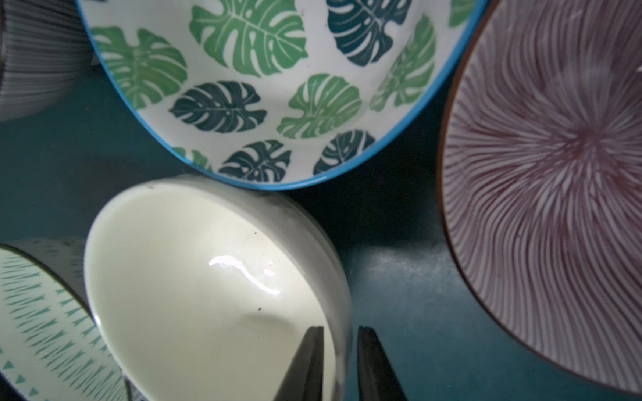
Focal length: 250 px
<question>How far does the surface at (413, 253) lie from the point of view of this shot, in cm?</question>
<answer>~13 cm</answer>
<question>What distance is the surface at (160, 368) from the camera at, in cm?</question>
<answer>~12 cm</answer>
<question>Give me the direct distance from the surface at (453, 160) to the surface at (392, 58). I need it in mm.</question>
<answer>~49 mm</answer>
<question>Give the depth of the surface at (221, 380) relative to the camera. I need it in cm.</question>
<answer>~13 cm</answer>
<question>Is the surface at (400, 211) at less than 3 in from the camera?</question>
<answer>no</answer>
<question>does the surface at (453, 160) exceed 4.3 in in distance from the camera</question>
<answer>no</answer>
